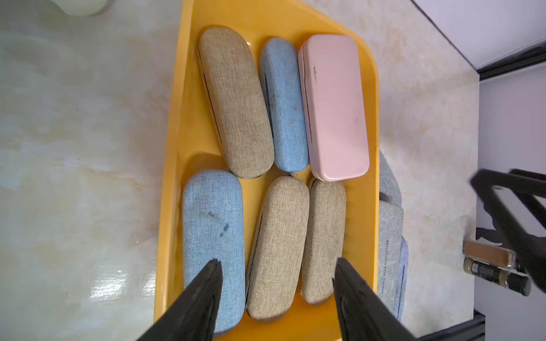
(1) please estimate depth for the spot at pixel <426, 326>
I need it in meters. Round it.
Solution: 0.42 meters from the camera.
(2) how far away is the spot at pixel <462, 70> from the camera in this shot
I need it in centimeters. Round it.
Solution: It's about 56 centimeters away.
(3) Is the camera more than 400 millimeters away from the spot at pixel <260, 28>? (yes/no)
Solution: no
